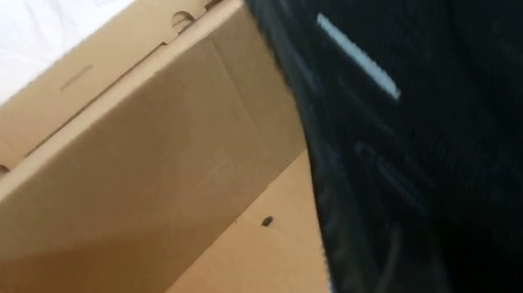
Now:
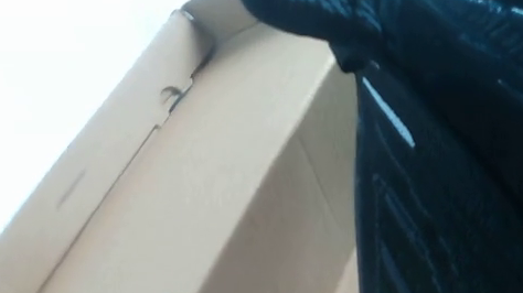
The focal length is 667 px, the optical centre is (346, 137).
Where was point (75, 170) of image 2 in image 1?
[82, 63]
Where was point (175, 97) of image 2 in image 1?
[188, 22]
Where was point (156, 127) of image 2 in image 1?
[163, 43]
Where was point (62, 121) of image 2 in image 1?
[79, 20]
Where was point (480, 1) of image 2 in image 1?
out of view
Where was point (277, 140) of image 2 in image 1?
[194, 40]
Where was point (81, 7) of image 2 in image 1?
out of view
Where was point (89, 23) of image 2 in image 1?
out of view
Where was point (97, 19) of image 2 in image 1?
out of view
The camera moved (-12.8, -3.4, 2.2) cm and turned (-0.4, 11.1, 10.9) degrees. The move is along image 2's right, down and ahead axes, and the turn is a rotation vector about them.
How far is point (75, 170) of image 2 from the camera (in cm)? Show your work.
In image 1: (82, 63)
Lens distortion: small
With the camera's turn undone = (82, 63) rotated by (0.4, -11.1, -10.9) degrees = (-93, 120)
Shift in x = -93 - 75 = -168 px
Pixels from centre = -93 - 346 = -439 px
Depth = (focal length × move right - pixels from centre × move ahead) / shift = (667 × (-12.8) - (-439) × 2.2) / (-168) = (-8537.6 - (-965.8)) / (-168) = -7571.8 / (-168) = 45.1 cm
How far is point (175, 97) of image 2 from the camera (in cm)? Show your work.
In image 1: (188, 22)
Lens distortion: small
With the camera's turn undone = (188, 22) rotated by (0.4, -11.1, -10.9) degrees = (22, 56)
Shift in x = 22 - 175 = -153 px
Pixels from centre = 22 - 346 = -324 px
Depth = (focal length × move right - pixels from centre × move ahead) / shift = (667 × (-12.8) - (-324) × 2.2) / (-153) = (-8537.6 - (-712.8)) / (-153) = -7824.8 / (-153) = 51.1 cm
